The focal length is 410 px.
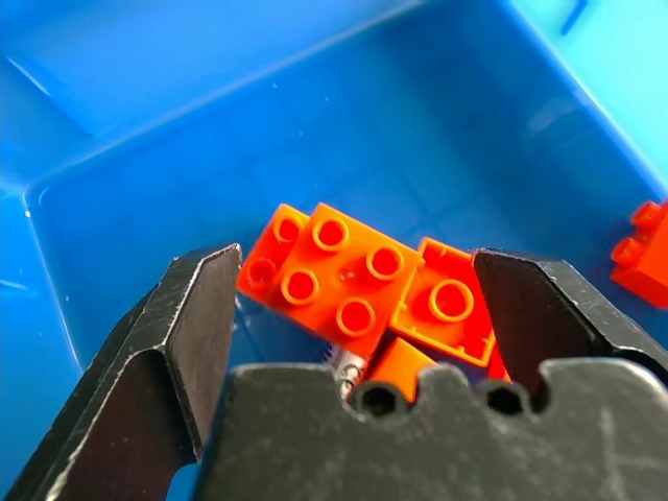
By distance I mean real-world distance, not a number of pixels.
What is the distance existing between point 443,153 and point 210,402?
123 millimetres

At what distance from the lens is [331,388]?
2.06 inches

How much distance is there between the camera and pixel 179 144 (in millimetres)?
162

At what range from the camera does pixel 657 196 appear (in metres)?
0.145

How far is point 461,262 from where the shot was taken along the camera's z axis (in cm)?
13.0

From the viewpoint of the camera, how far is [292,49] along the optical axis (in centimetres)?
16.7

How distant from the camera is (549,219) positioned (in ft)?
0.481

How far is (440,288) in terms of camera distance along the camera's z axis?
4.94 inches

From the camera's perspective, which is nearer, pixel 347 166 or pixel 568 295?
pixel 568 295

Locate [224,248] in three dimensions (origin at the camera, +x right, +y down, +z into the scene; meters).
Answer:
(-0.025, 0.000, 0.101)

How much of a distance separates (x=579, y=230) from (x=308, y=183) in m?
0.099

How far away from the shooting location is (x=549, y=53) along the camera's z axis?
0.164 meters

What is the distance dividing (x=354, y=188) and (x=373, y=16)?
3.02 inches

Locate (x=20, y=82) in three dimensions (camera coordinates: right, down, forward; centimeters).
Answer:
(-9.7, -5.3, 12.8)

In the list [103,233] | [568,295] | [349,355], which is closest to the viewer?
[568,295]

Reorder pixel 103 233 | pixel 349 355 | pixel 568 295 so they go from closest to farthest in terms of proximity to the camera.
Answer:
pixel 568 295, pixel 349 355, pixel 103 233

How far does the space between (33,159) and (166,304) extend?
0.124m

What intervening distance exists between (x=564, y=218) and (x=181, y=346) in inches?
5.39

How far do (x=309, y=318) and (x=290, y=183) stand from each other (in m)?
0.064

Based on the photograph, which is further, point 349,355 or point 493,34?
point 493,34

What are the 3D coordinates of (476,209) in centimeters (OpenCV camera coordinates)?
(5.4, -1.5, 15.0)

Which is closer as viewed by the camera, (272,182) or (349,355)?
(349,355)

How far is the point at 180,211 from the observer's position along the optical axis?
0.513 feet
